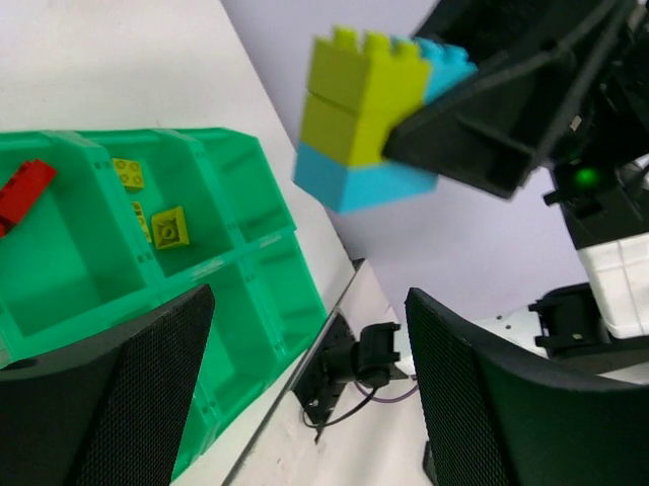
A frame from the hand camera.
From the camera's view, which of the two is not the rightmost: the red lego at (x=25, y=186) or the yellow-green lego at (x=377, y=75)?
Answer:
the red lego
With respect to the red lego at (x=25, y=186), does a leftward slide of the gripper in the camera image move it away from it or toward it?
Answer:
toward it
In pixel coordinates with the origin at the top-left and y increasing downward, which has the larger y value: the yellow-green lego at (x=377, y=75) or the small yellow lego at (x=169, y=227)?
Answer:
the small yellow lego
If the yellow-green lego at (x=377, y=75) drifted to the right in the image, would it gain clearance from the small yellow lego at (x=169, y=227)?
Answer:
yes
Is the sign of range_to(the small yellow lego at (x=169, y=227)) minus range_to(the yellow-green lego at (x=377, y=75)) positive or negative?
Answer:
positive
If both were the same real size, which would look bigger in the photo: the red lego at (x=25, y=186) or the yellow-green lego at (x=377, y=75)?
Answer:
the yellow-green lego
